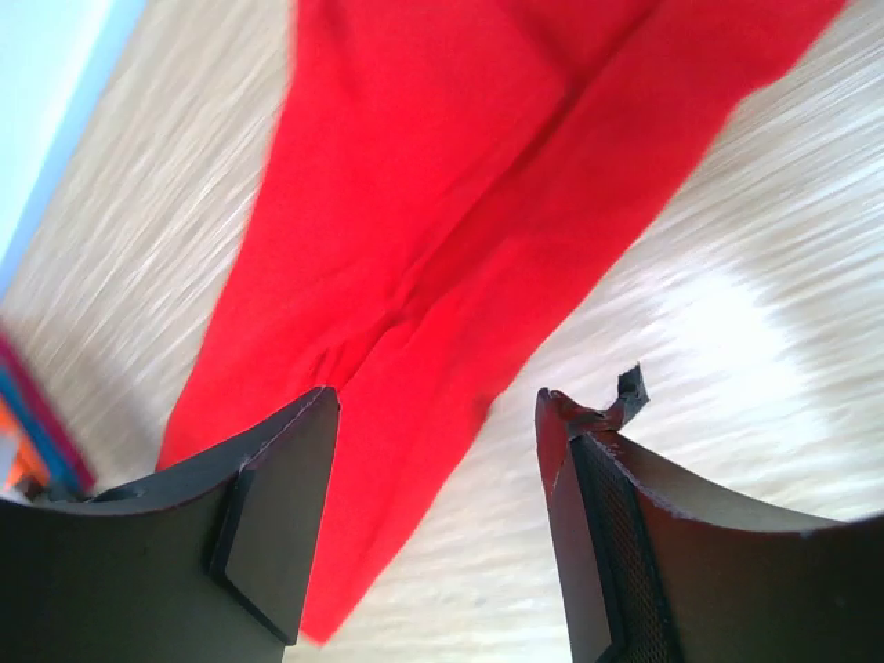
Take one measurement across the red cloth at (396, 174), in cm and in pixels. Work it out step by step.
Real size ≈ 19.1 cm
Edge pixels: (291, 89), (568, 313)
Apparent size = √((568 - 291)² + (313 - 89)²) = 356 px
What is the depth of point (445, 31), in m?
0.241
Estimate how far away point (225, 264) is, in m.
0.383
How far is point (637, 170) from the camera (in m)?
0.226
